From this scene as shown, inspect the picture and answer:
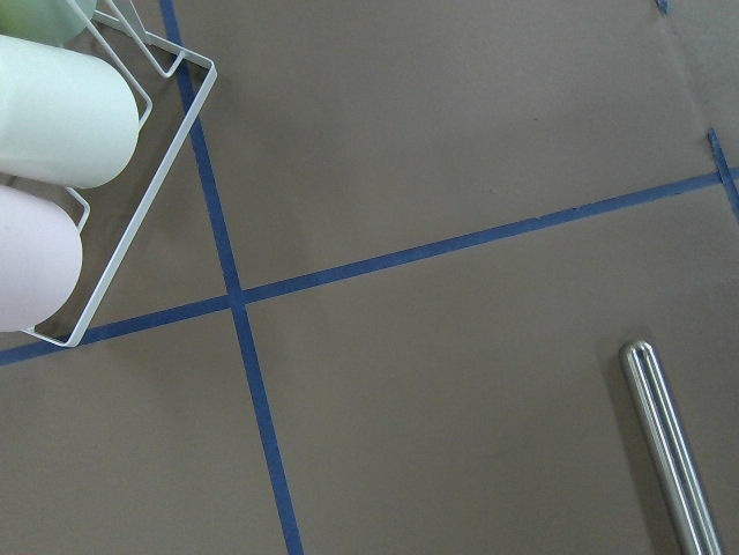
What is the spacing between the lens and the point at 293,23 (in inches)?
16.51

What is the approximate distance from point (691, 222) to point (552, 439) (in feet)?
0.676

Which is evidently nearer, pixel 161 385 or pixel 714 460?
pixel 161 385

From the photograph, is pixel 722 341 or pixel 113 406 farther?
pixel 722 341

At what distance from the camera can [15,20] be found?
0.290 m

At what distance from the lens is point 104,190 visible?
382mm

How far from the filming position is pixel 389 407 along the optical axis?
0.378 m

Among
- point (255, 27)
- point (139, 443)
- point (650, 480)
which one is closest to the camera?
point (139, 443)

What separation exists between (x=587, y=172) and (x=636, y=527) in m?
0.265

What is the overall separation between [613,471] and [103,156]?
391 mm

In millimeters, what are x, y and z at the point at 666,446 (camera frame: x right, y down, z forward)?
(212, 119, 382)

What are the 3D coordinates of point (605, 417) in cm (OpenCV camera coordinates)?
(17.2, 10.0, 39.2)

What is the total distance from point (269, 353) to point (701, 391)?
32.2 cm

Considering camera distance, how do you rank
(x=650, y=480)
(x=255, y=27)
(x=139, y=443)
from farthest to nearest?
(x=255, y=27) > (x=650, y=480) > (x=139, y=443)

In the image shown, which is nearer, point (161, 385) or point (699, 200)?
point (161, 385)

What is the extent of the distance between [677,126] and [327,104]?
0.285 meters

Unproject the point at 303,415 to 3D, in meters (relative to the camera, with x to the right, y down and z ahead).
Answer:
(-0.046, 0.093, 0.372)

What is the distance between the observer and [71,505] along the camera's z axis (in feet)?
1.140

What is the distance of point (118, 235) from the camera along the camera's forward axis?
0.378 metres

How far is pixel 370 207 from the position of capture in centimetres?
40.1

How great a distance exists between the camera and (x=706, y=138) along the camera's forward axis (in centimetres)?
43.9

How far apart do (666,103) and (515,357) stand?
0.249 metres

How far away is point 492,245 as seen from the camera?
405 millimetres
